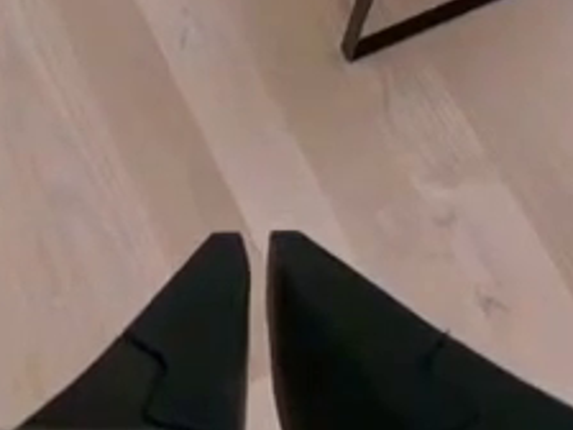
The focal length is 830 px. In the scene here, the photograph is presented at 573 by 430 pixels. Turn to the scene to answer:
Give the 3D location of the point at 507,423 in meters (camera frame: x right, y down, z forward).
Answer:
(0.015, 0.015, 0.063)

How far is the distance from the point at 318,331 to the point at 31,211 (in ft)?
1.327

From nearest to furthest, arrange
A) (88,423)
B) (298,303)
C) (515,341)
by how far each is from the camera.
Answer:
1. (88,423)
2. (298,303)
3. (515,341)

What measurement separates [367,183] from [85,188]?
0.523 ft

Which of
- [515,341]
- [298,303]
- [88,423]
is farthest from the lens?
[515,341]

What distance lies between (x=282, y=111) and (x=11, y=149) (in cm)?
16.0

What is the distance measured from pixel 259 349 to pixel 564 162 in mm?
203

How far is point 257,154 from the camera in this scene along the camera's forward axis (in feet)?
1.563

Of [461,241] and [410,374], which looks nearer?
[410,374]

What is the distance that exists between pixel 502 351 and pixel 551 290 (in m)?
0.044

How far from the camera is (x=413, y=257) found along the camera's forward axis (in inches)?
18.53

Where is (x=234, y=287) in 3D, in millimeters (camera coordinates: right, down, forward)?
(-6, 7, 87)

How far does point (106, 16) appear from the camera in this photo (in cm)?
48.9

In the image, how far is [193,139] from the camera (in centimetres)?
47.6

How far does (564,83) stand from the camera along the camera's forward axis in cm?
50.2

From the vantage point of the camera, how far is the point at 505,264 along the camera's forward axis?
474mm

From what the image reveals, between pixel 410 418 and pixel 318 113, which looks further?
pixel 318 113

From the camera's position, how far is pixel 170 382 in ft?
0.217

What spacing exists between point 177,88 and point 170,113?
0.017 meters

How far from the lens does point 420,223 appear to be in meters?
0.475

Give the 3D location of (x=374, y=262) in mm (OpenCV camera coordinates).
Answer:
(46, 25, 468)

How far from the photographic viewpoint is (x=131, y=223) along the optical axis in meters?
0.461
